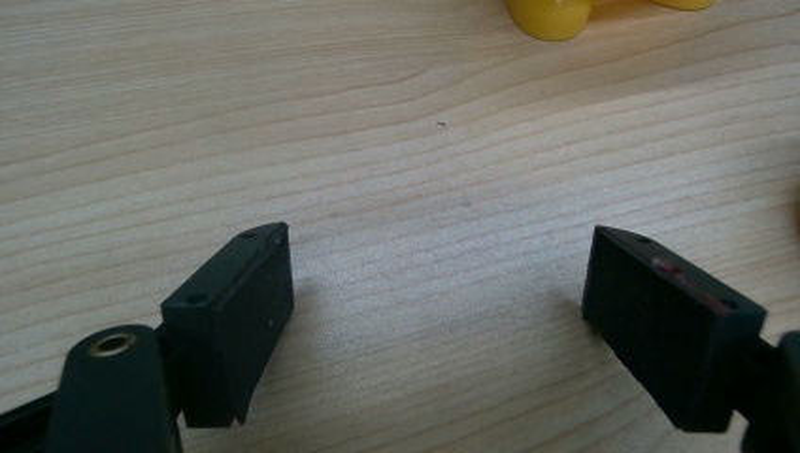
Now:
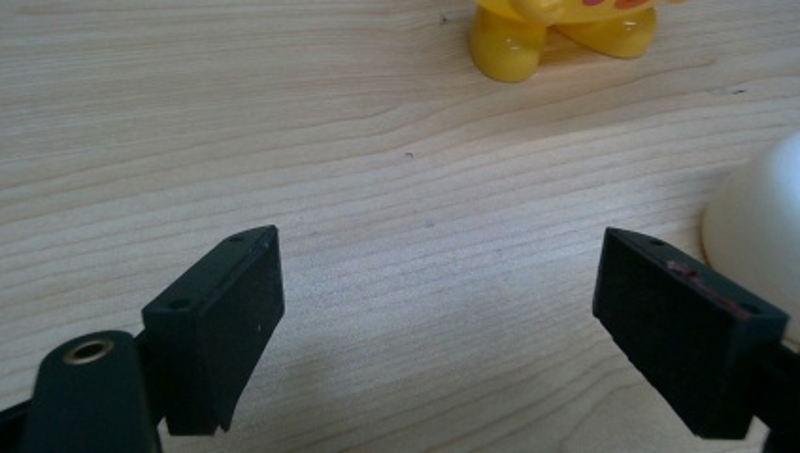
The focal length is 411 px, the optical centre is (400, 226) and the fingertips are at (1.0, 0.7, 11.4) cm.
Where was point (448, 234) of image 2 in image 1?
[489, 215]
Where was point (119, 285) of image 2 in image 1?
[115, 275]
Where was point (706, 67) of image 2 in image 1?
[790, 16]
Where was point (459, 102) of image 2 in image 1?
[497, 64]
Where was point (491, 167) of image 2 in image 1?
[537, 136]
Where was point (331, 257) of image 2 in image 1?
[353, 242]
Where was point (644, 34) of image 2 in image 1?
out of view
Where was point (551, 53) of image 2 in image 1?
[604, 7]
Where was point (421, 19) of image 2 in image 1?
out of view
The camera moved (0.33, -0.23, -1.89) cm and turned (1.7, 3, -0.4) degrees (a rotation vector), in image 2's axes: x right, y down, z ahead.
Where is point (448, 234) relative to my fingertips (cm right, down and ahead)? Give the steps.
Match in image 1: (489, 215)
Lens distortion: small
With the camera's turn undone = (489, 215) rotated by (-1.7, -3, 0.4) degrees = (467, 228)
Parallax in x = 467 - 448 = 19 px
Pixels from centre = 467 - 400 = 67 px
Depth = (focal length * move right - pixels from centre * move ahead) / parallax = (411 * 0.33 - 67 * (-1.89)) / 19 = (135.63 - (-126.63)) / 19 = 262.26 / 19 = 13.8 cm
Right of the camera = (x - centre x) * depth / focal length = (448 - 400) * 13.8 / 411 = 1.6 cm
Down from the camera = (y - centre y) * depth / focal length = (234 - 226) * 13.8 / 411 = 0.3 cm
Offset = (right, down, depth) - fingertips = (1.6, 0.3, 13.8) - (1.0, 0.7, 11.4) = (0.6, -0.4, 2.4) cm
If I closed now, would that point be between the fingertips? no
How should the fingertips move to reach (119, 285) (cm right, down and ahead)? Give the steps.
Match in image 1: (115, 275)
Lens distortion: small
With the camera's turn undone = (115, 275) rotated by (-1.7, -3, 0.4) degrees = (80, 287)
Parallax in x = 80 - 119 = -39 px
Pixels from centre = 80 - 400 = -320 px
Depth = (focal length * move right - pixels from centre * move ahead) / parallax = (411 * 0.33 - (-320) * (-1.89)) / (-39) = (135.63 - 604.8) / (-39) = -469.17 / (-39) = 12.0 cm
Right of the camera = (x - centre x) * depth / focal length = (119 - 400) * 12.0 / 411 = -8.2 cm
Down from the camera = (y - centre y) * depth / focal length = (285 - 226) * 12.0 / 411 = 1.7 cm
Offset = (right, down, depth) - fingertips = (-8.2, 1.7, 12.0) - (1.0, 0.7, 11.4) = (-9.2, 1.0, 0.6) cm
If I closed now, would that point be between the fingertips? no
